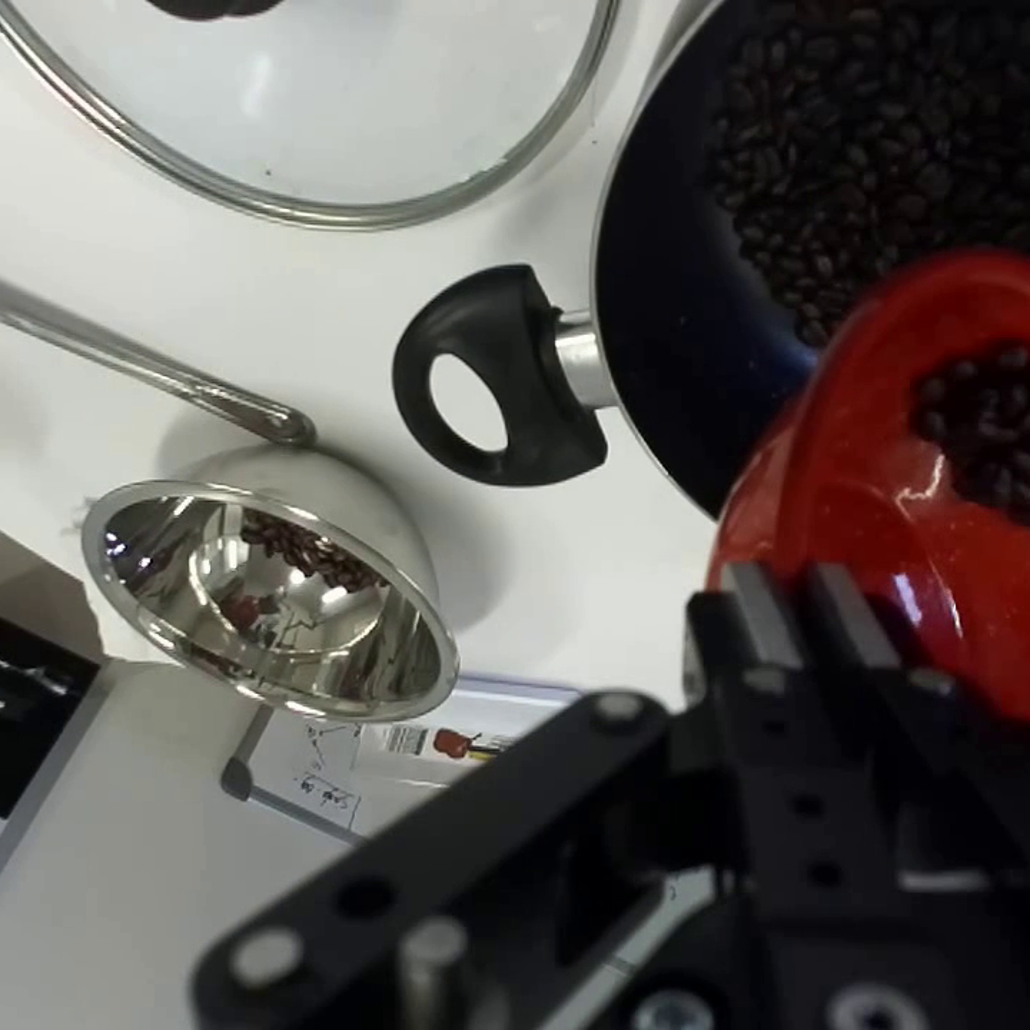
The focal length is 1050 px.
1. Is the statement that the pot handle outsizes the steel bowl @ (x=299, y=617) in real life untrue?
yes
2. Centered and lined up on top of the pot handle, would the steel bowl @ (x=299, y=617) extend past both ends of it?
yes
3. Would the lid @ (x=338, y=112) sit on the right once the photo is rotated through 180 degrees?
yes
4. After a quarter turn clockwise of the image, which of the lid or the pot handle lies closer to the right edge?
the lid
